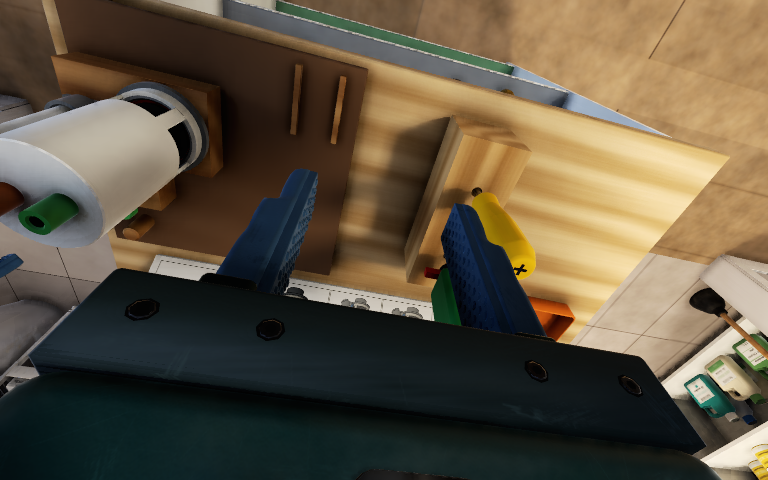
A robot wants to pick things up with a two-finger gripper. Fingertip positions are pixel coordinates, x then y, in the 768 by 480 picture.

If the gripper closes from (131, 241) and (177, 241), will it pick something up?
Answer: No

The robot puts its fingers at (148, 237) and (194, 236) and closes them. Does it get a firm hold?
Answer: No

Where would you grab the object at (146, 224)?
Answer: [[129, 211], [158, 233]]

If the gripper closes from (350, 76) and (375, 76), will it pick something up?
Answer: No

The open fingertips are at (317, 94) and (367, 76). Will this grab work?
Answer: Yes

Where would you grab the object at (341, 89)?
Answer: [[325, 107], [352, 113]]

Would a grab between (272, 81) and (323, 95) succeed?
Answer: Yes

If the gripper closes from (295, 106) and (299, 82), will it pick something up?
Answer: No

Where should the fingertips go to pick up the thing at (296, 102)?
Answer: [[283, 96], [311, 102]]

